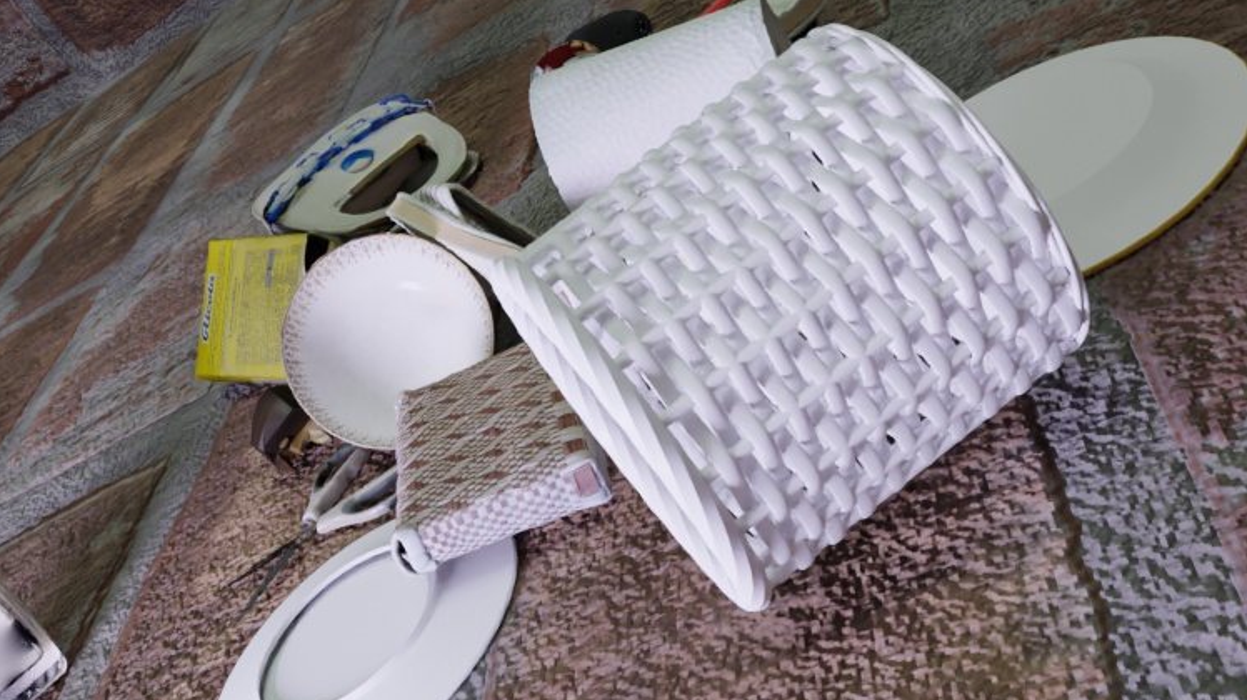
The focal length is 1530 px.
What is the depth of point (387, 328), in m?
1.003
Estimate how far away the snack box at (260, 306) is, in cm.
124.2
